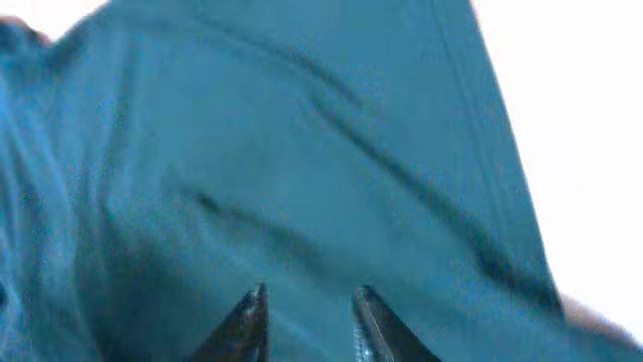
[INFO] the surface at 136,27 z-depth: 273 mm
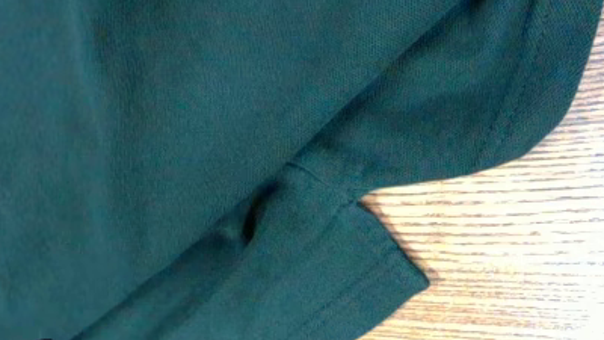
[INFO] the surface at 328,17 z-depth: 179 mm
